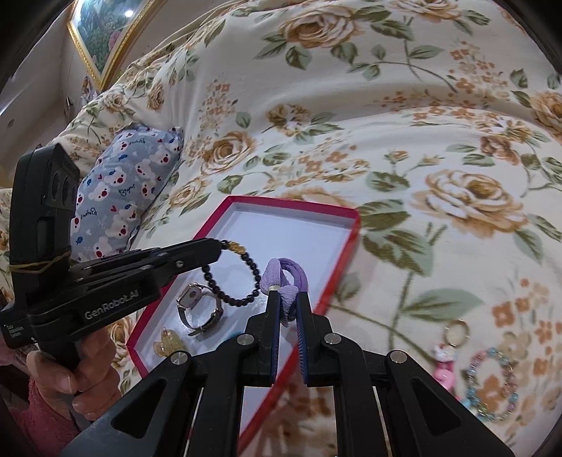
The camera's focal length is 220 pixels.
Which of these is closer to the viewer: point (418,216) or point (417,294)? point (417,294)
Calculate the distance from point (417,294) to point (251,90). Report lengths in centimetres. Leave out the unit. 51.8
Point (398,319) or point (251,90): which one is nearer the camera? point (398,319)
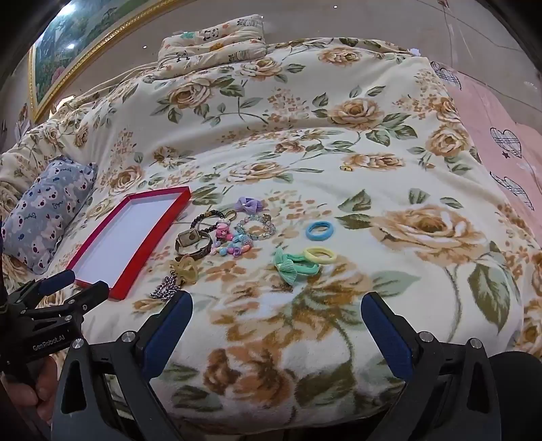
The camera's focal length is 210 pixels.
Which of these is closer to the viewer: point (159,84) or point (319,211)? point (319,211)
Calculate the distance from point (246,183) to point (159,84). Report lengths in centimetres. Leave out the unit. 58.9
Point (328,150) or point (246,183): which one is nearer the camera? point (246,183)
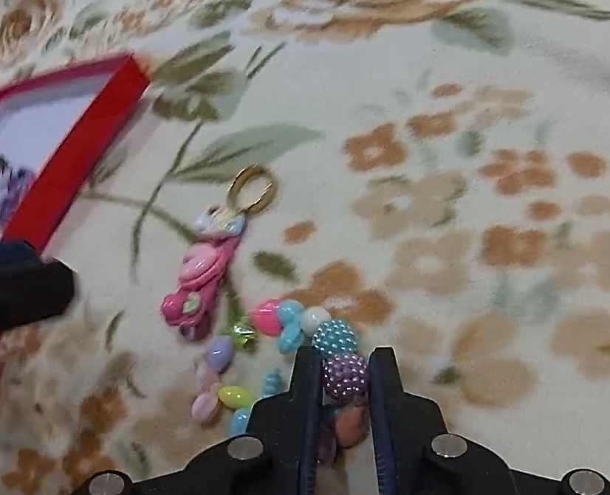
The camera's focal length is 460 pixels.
Which of these is closer to the viewer: point (177,11) or point (467,78)? point (467,78)
Calculate the distance from point (480,77) to point (453,76). Report lengths in centimetres. Leave out the unit. 1.3
Point (446,226) or point (266,176): which one is nearer the camera? point (446,226)
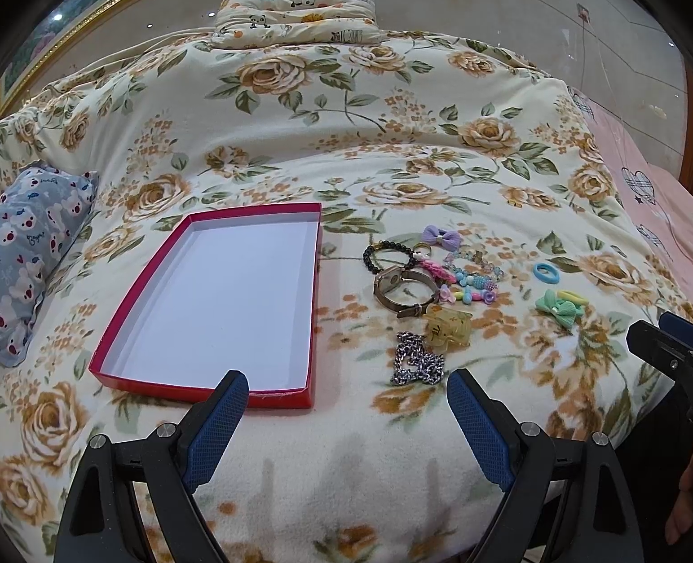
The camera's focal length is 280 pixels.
Which of these is closer to the viewer: point (196,226) or point (298,103)? point (196,226)
Calculate the distance from point (196,226) to point (298,103). Report lengths in centimetres. Leave out the unit. 38.6
Point (515,332) or point (403,270): which one is nearer the camera? point (515,332)
